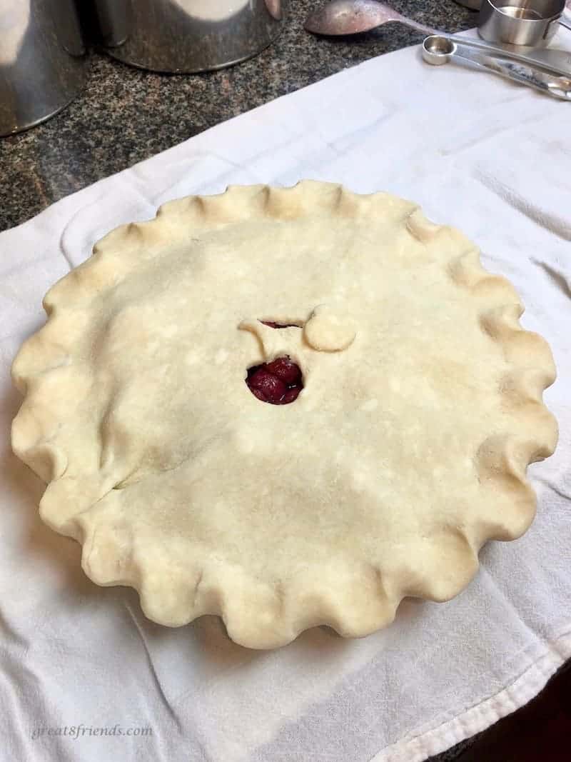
the small round dough piece at <330, 329> z distance from camera: 51.7 cm.
the top pie crust at <301, 463> camera distance: 48.6 cm.
point <343, 433> depth value: 49.5 cm.
camera range to point <445, 337>: 52.9 cm.
point <508, 326> camera range: 54.2 cm.
